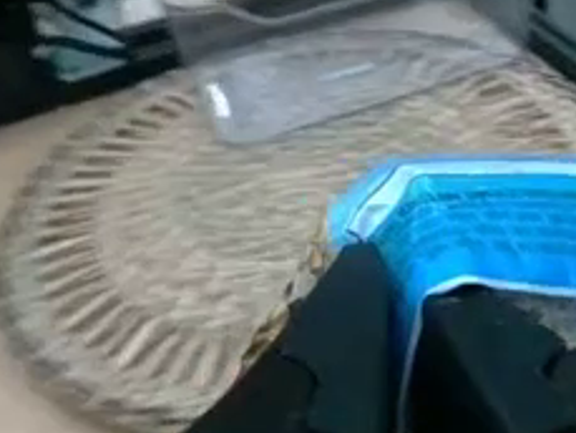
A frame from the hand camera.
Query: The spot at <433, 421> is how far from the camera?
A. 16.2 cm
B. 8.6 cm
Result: B.
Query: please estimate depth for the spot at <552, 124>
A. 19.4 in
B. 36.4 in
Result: A.
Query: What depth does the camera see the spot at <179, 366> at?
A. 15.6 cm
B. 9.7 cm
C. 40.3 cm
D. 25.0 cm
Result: C.
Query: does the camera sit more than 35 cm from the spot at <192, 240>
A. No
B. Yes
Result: B.
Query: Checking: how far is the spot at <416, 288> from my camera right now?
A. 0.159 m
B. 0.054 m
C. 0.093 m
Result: C.
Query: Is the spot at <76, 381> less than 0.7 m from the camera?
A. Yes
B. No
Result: A.
